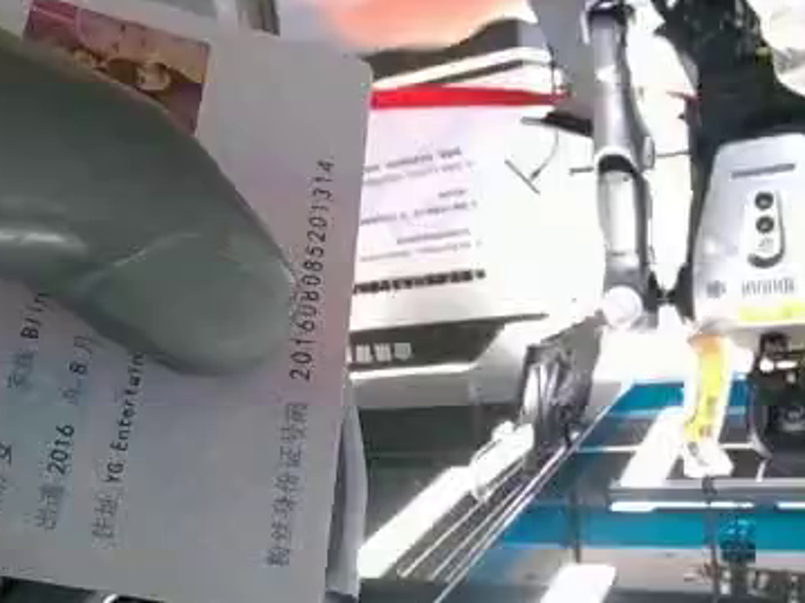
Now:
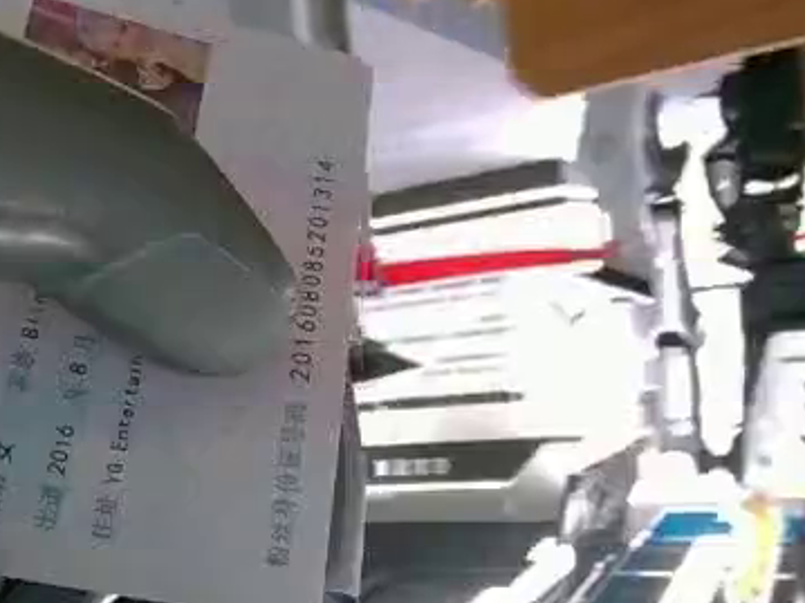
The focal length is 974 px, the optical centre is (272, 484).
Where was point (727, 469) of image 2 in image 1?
[675, 305]
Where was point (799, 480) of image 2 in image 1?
[750, 307]
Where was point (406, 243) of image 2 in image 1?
hidden
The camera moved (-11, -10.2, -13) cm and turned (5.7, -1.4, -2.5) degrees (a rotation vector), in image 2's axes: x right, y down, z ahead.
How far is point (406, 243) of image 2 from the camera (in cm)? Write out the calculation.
In image 1: hidden, so can't triangulate
Depth by eye ≈ 742.2 cm
